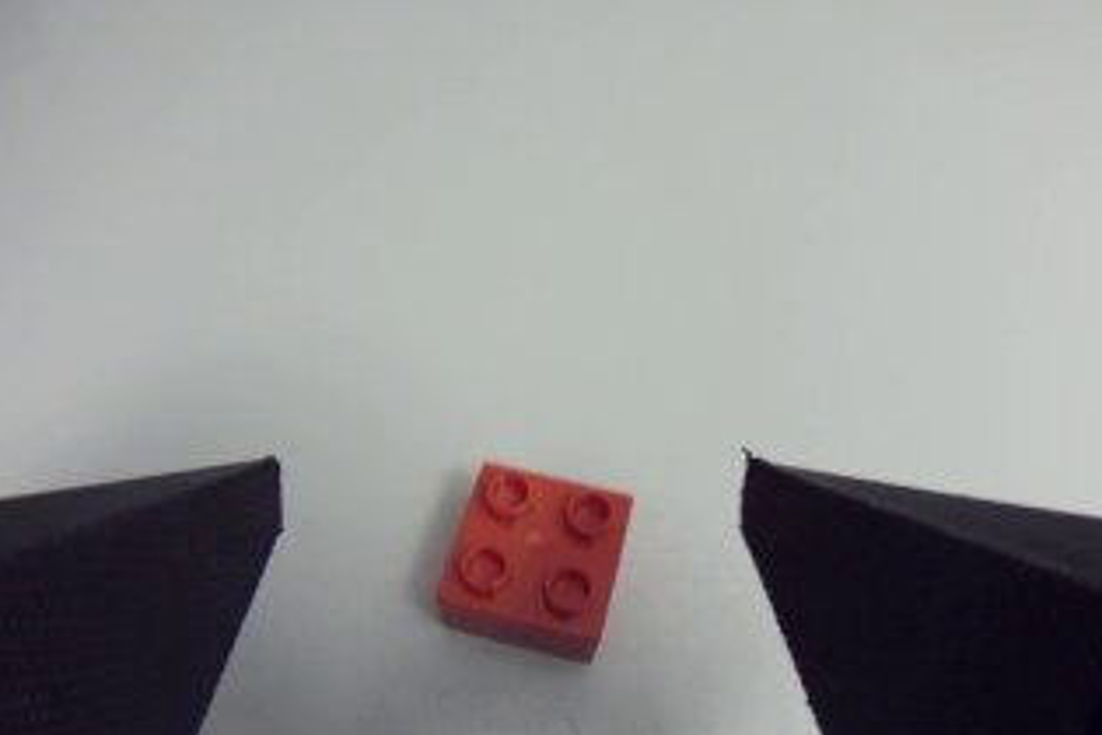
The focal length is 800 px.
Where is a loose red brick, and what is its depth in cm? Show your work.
Pixel: (537, 554)
Endpoints: (451, 539), (614, 580)
Span in the image = √((614 - 451)² + (580 - 539)²) = 168 px
Real span ≈ 3.2 cm
Depth = focal length × real span / span in the image = 800 × 3.2 / 168 = 15.2 cm
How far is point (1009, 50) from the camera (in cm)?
31.0
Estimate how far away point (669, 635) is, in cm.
15.1
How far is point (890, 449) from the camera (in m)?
0.179
